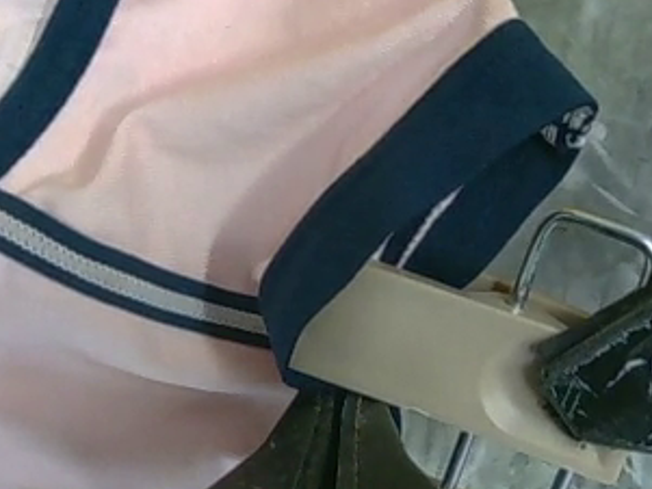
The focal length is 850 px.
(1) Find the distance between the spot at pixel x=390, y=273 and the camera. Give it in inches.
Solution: 5.1 in
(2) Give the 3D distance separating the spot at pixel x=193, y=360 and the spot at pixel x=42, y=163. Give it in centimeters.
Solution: 4.2 cm
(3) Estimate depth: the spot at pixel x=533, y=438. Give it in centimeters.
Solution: 12.3 cm
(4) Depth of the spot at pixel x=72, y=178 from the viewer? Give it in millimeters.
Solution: 140 mm
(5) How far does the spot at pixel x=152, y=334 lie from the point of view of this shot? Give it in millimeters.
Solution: 147 mm
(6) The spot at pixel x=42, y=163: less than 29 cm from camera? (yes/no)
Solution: yes
